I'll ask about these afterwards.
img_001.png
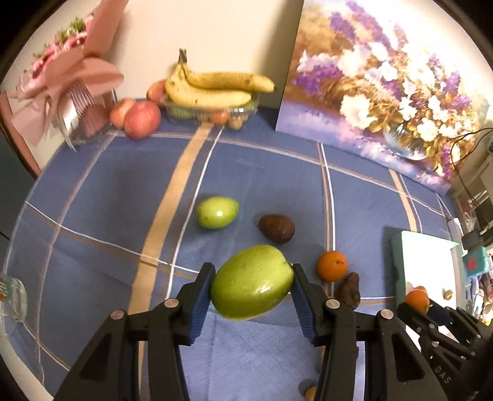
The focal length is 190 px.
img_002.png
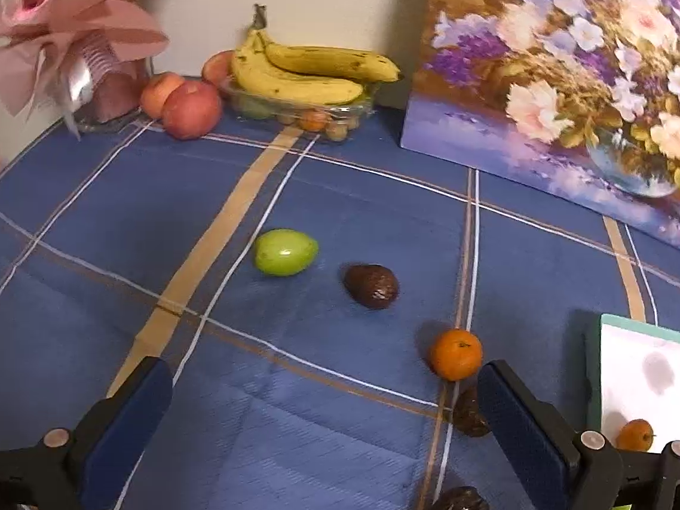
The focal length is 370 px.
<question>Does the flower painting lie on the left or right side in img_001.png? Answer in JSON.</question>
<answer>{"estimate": "right"}</answer>
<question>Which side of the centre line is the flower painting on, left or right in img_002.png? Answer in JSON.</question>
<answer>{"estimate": "right"}</answer>
